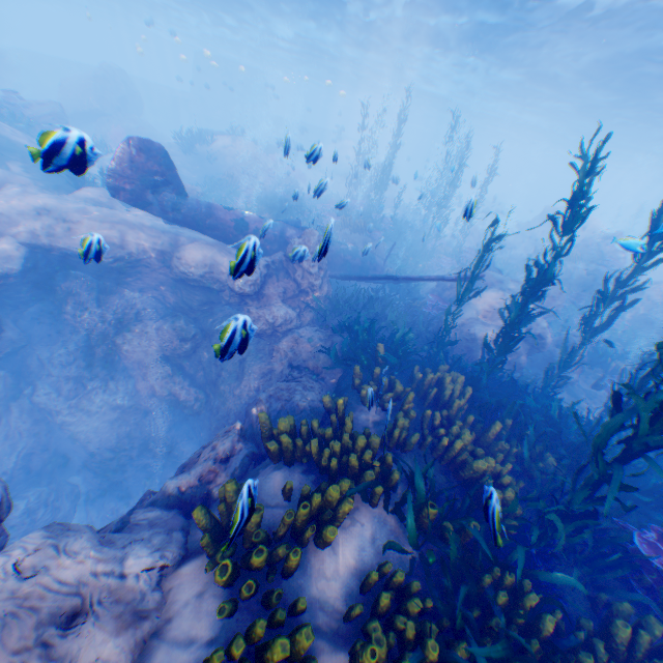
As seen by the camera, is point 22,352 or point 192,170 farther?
point 192,170

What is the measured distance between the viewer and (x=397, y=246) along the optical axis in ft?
71.2

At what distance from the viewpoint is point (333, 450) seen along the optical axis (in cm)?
471

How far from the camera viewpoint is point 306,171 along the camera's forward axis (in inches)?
1467

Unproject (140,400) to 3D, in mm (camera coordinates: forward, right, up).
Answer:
(12070, -6959, -2508)

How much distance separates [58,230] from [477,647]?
13602mm

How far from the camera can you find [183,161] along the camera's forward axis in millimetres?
22516

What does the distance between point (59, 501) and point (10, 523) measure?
1.29m

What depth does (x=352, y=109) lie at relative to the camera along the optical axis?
232ft

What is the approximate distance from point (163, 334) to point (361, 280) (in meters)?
7.05

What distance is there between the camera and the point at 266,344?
33.8 feet

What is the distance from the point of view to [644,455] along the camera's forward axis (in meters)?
3.75

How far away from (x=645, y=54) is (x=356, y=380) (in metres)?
23.9

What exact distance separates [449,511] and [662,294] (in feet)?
57.3

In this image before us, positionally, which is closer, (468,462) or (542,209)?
(468,462)

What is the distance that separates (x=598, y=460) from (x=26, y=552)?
6.19 meters

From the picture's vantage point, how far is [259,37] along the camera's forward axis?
3575cm

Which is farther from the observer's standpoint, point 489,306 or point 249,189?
point 249,189

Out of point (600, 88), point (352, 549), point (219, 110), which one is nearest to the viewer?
point (352, 549)

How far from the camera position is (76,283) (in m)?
11.6

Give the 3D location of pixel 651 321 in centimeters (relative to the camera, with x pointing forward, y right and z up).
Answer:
(1550, 1494, 46)

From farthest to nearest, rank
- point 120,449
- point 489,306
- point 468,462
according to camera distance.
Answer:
point 120,449, point 489,306, point 468,462

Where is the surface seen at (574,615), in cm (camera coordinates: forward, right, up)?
(422, 309, -362)
